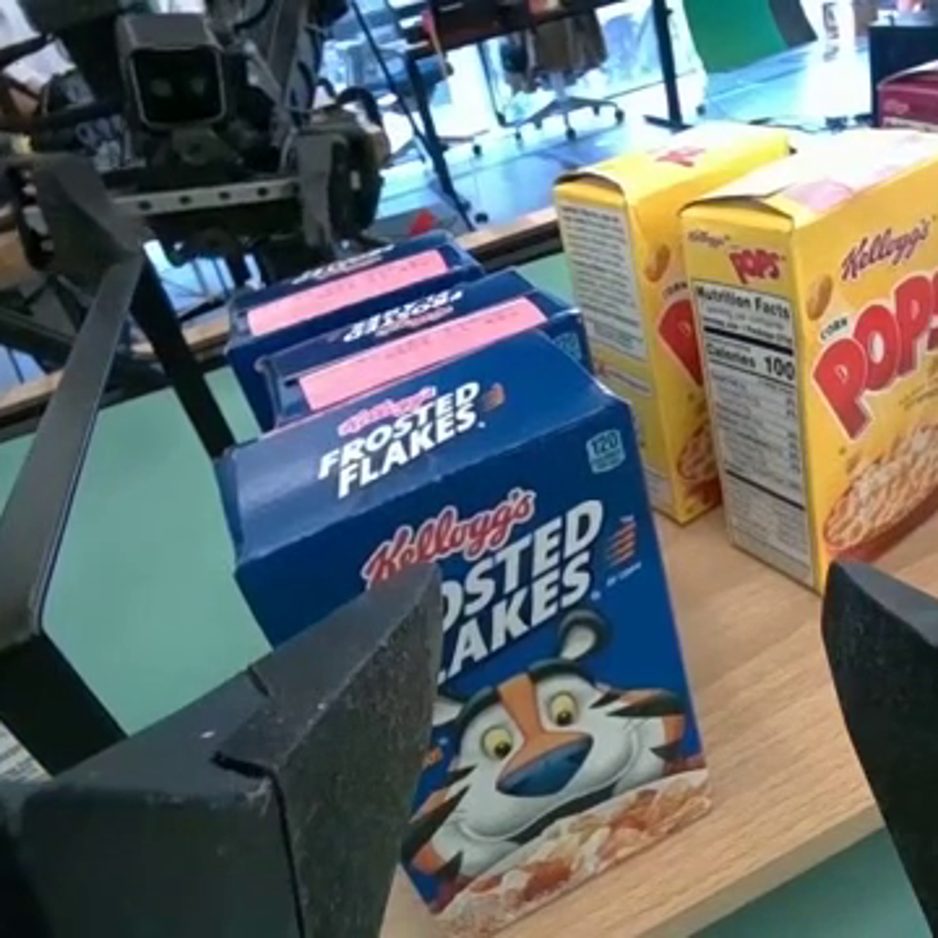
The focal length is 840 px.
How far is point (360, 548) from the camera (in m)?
0.140
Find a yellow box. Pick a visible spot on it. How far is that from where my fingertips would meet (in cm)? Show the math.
Where the fingertips would meet: pixel (655, 615), depth ≈ 10.9 cm
Yellow box: pixel (824, 243), depth ≈ 20.6 cm
Ahead = object depth − fingertip depth = 20.6 − 10.9 = 9.7 cm
Right of the fingertips ≈ 5.1 cm
Down from the fingertips ≈ -7.5 cm
Total distance = √(ahead² + right² + down²) = √(9.7² + 5.1² + (-7.5)²) = 13.3 cm
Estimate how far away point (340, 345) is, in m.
0.195
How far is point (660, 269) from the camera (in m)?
0.258
